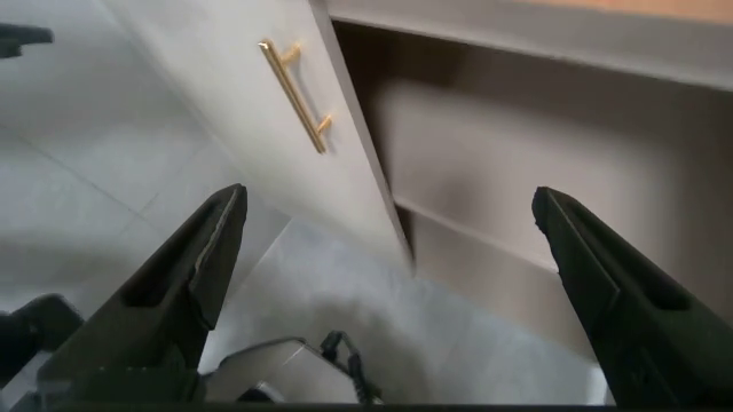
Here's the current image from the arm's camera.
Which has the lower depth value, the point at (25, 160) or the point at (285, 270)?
point at (25, 160)

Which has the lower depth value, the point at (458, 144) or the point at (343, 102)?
point at (343, 102)

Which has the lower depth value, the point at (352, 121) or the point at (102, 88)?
point at (352, 121)

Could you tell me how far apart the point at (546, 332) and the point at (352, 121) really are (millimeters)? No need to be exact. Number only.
497

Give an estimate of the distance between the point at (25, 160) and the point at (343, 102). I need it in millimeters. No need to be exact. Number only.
456

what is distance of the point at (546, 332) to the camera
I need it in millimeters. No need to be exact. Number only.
610

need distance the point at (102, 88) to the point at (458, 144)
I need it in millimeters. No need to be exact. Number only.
507

